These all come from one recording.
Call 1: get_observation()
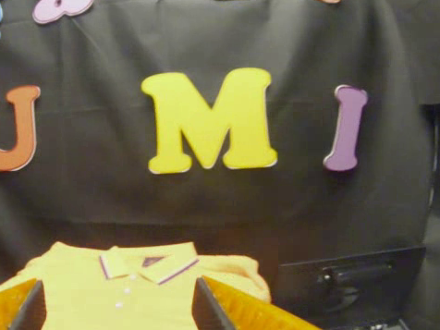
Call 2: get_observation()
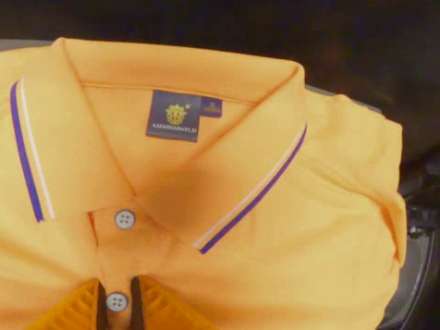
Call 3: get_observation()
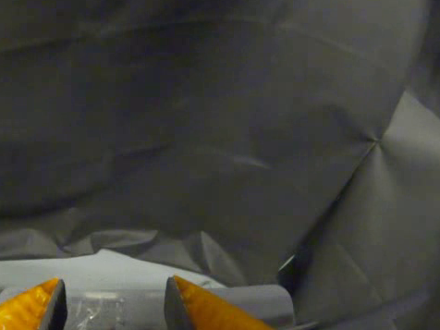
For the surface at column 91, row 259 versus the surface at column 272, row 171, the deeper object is the surface at column 91, row 259.
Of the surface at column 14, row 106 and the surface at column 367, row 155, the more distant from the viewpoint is the surface at column 367, row 155.
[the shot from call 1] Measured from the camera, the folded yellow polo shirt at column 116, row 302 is 33.5 cm away.
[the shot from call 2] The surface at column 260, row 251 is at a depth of 14.9 cm.
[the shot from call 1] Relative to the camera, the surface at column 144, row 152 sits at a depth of 87.6 cm.
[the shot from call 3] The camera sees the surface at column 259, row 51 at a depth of 46.3 cm.
